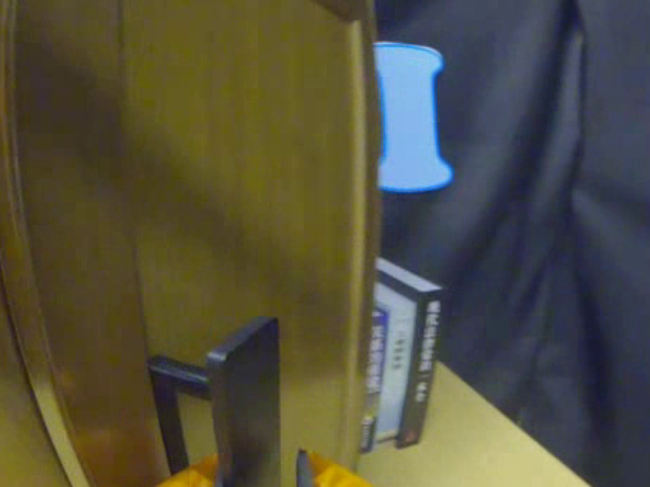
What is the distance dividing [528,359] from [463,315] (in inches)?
10.13

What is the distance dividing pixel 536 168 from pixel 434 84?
0.28 meters

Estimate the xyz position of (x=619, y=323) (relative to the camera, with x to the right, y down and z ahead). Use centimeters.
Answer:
(59.0, 16.5, 75.6)

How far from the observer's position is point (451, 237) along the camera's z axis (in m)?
0.80

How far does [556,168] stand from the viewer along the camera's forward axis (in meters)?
0.83

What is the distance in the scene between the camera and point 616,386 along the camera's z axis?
2.465 feet

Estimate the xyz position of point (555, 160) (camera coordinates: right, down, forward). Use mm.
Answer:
(467, -193, 825)

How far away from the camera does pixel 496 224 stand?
81.8cm

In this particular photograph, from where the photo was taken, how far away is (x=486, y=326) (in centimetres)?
86.7

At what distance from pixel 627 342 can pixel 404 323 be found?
0.56 meters

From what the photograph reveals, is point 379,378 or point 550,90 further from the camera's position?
point 550,90

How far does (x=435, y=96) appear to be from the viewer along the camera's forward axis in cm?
74.6

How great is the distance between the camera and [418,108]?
2.422ft

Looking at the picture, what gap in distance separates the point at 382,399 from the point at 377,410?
1.9cm

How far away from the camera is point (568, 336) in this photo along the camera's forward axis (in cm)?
87.5

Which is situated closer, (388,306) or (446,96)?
(388,306)

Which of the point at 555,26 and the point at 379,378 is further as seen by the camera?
the point at 555,26

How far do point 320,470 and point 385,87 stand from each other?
710mm

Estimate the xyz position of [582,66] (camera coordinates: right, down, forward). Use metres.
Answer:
(0.561, -0.430, 0.797)

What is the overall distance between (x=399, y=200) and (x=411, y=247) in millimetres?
94

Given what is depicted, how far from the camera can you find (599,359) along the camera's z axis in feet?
2.61
